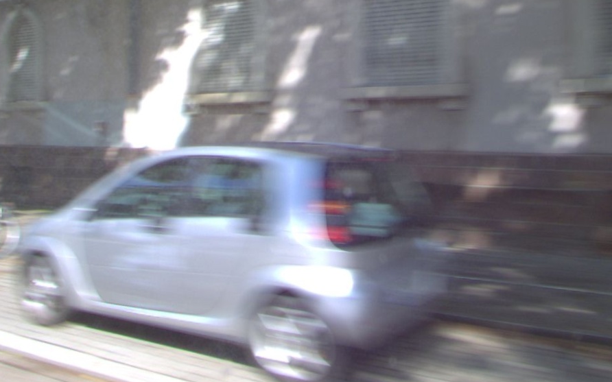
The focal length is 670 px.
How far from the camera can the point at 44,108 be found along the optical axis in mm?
13032

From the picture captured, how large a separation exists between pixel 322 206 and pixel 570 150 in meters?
4.62

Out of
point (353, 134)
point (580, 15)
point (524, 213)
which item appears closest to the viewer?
point (580, 15)

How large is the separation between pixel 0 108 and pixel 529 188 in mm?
10658

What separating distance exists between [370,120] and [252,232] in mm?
5099

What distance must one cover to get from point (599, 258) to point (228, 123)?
5695 mm

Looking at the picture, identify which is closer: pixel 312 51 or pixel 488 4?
pixel 488 4

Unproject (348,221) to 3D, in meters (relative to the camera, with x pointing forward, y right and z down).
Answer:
(4.37, 0.28, 0.19)

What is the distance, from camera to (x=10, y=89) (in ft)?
45.2

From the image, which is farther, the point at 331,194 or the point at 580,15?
the point at 580,15

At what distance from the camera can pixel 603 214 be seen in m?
7.51

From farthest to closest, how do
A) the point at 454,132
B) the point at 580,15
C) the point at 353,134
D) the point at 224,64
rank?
the point at 224,64
the point at 353,134
the point at 454,132
the point at 580,15

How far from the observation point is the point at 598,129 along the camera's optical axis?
24.8 ft

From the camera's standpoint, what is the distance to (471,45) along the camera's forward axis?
826cm

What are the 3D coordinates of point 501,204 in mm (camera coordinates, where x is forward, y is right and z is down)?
(8119, 2370, 147)

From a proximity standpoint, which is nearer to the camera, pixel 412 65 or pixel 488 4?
pixel 488 4

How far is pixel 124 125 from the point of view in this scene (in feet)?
38.9

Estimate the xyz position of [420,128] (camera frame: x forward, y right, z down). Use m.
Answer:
(8.78, 1.50, -0.79)

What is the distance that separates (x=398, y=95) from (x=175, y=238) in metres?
4.83

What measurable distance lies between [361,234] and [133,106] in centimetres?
797

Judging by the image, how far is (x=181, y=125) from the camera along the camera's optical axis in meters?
11.1

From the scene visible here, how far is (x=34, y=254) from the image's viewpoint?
5.93m

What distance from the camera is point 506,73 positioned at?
8.05 m
